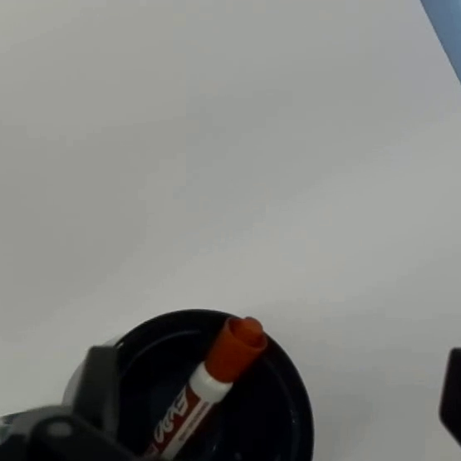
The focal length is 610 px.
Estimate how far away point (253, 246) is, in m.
0.365
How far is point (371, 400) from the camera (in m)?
0.377
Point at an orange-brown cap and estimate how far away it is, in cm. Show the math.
Position in the image: (238, 345)
Endpoints: (210, 374), (257, 321)
Apparent size = √((257 − 210)² + (374 − 321)²) = 71 px
Real size ≈ 2.9 cm
Depth = focal length × real size ÷ apparent size = 610 × 2.9 ÷ 71 = 24.9 cm
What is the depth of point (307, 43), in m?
0.390
